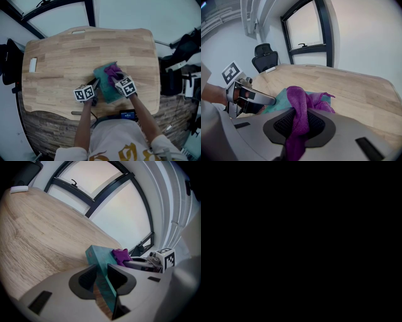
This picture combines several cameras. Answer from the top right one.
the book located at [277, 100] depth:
16.1 centimetres
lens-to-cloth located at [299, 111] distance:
9.5 centimetres
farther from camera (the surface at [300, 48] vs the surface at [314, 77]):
the surface at [300, 48]
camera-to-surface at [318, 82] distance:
25.8 centimetres
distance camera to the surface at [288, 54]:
114.6 centimetres
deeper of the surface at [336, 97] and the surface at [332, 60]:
the surface at [332, 60]
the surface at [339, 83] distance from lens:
21.5 centimetres
